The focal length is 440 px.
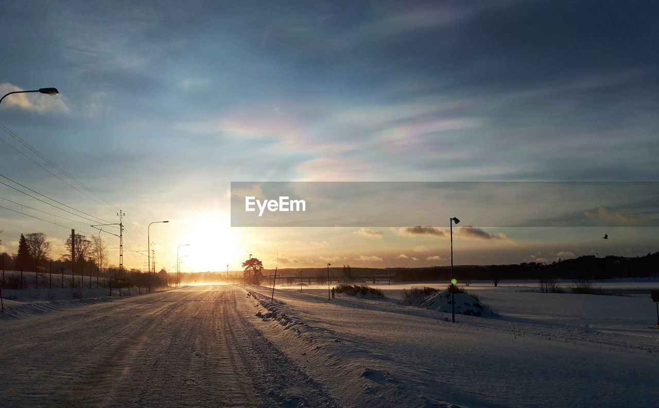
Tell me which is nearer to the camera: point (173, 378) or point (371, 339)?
point (173, 378)

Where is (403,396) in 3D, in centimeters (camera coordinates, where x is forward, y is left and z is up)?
(739, -126, -326)

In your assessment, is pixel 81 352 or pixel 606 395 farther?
pixel 81 352

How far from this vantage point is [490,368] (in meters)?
10.7

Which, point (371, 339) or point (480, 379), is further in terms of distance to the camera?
point (371, 339)

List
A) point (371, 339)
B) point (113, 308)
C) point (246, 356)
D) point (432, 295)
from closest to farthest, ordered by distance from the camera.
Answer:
point (246, 356)
point (371, 339)
point (113, 308)
point (432, 295)

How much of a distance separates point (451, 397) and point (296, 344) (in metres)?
7.34

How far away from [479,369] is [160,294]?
208 feet

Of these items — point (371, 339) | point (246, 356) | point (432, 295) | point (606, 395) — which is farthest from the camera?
point (432, 295)

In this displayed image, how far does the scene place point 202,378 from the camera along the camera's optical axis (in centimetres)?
933

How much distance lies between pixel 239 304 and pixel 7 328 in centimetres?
1873

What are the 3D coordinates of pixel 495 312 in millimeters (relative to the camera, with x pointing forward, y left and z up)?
(42312, -16006, -10505)

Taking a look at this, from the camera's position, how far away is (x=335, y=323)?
2202cm

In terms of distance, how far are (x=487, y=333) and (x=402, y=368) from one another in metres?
12.8

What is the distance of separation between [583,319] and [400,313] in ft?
48.6

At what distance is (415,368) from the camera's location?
10.3 meters

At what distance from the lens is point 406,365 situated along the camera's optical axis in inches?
421

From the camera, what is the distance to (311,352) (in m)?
12.5

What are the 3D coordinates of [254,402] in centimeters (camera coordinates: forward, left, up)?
(757, 130, -344)

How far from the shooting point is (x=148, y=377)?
9.38 meters

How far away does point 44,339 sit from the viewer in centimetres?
1541

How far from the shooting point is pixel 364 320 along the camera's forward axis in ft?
80.8

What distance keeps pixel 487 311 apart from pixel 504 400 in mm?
36072
